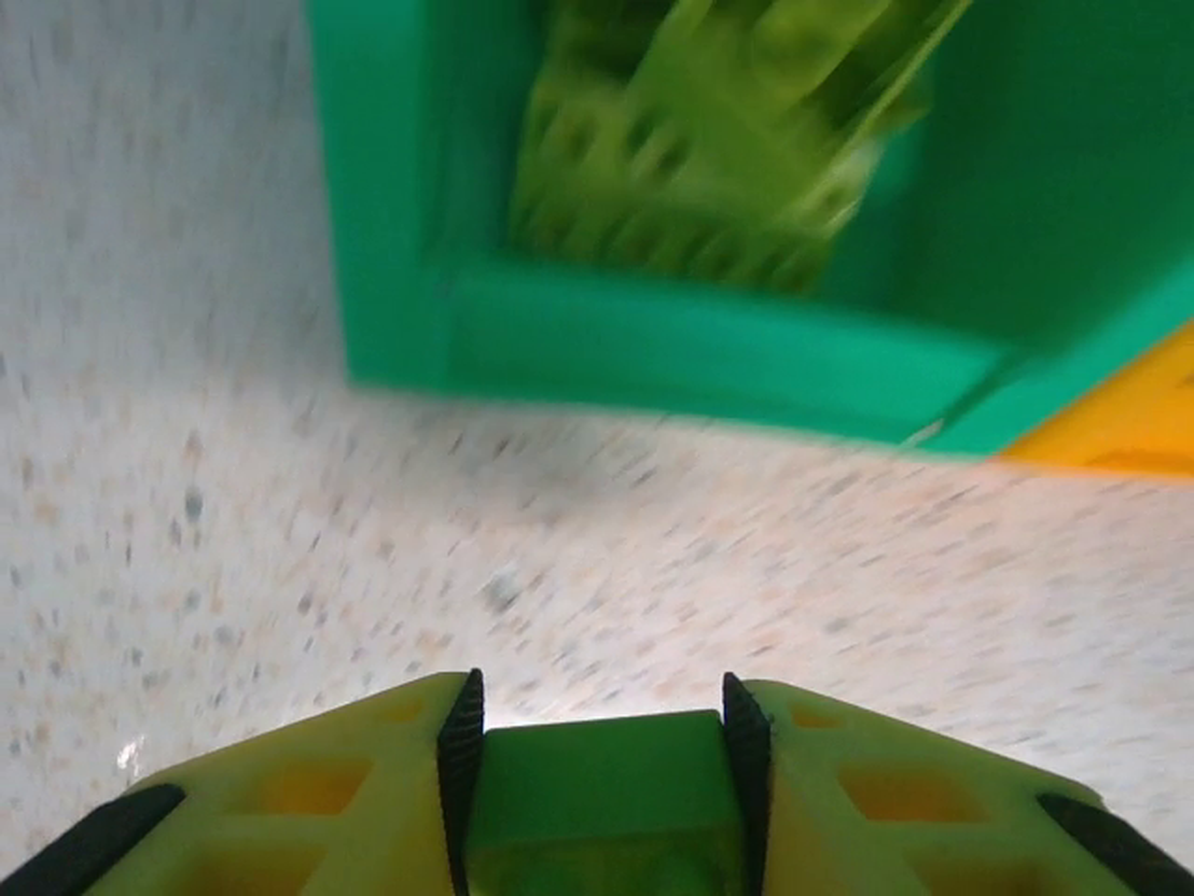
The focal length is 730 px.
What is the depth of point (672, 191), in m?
0.13
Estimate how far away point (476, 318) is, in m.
0.11
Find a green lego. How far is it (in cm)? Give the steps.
Pixel: (597, 794)
Edges: (474, 803), (737, 803)
Size in pixels = 737 - 474 = 263 px
Real size ≈ 2.9 cm
Depth = focal length · real size / size in pixels = 730 · 2.9 / 263 = 8.0 cm
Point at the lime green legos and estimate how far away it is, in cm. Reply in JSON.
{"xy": [709, 152], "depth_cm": 12.4}
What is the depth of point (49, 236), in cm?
13.1
